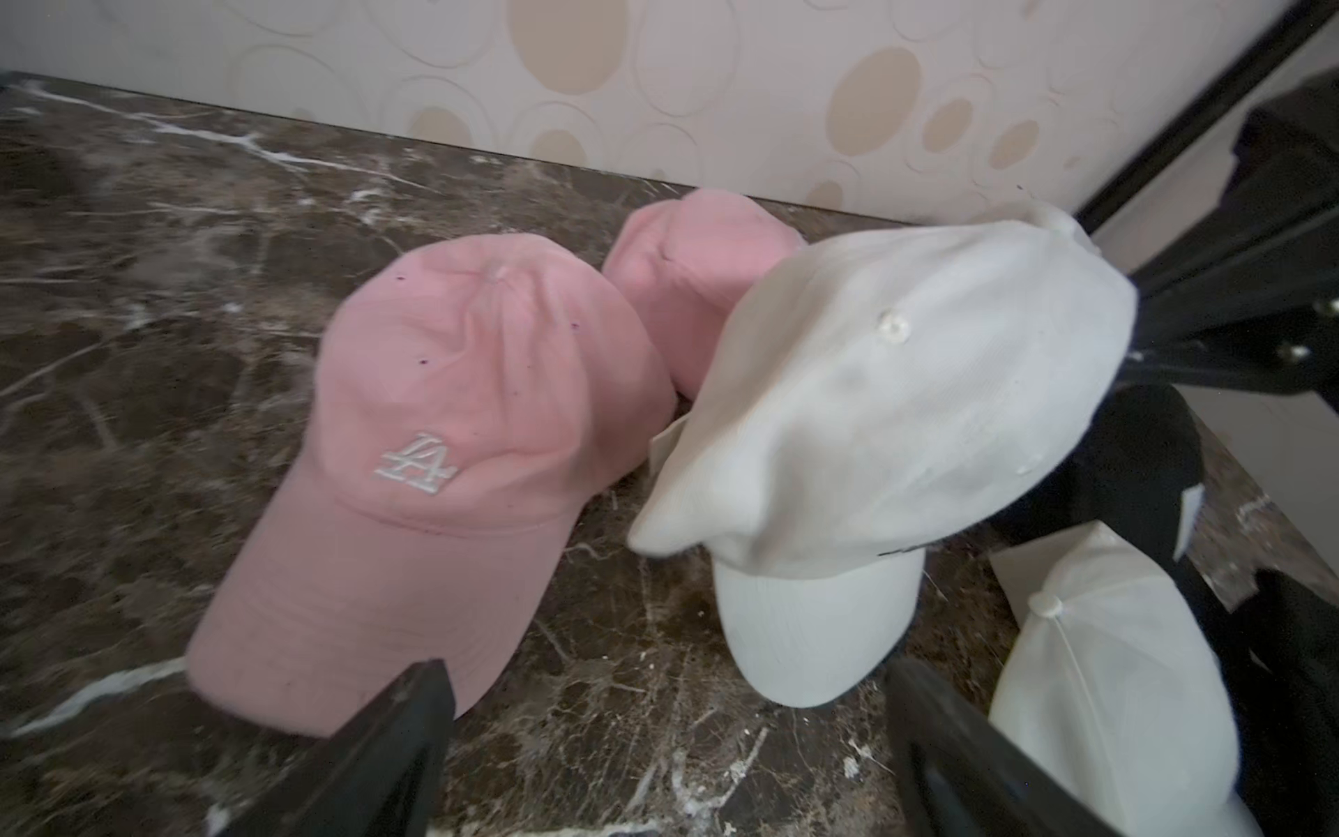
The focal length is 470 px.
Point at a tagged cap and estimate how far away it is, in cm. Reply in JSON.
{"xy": [495, 393], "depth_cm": 24.0}
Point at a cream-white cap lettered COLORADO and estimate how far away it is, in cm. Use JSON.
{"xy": [913, 370], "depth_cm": 12.0}
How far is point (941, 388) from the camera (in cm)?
11.9
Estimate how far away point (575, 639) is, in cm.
24.2
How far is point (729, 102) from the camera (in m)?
0.493
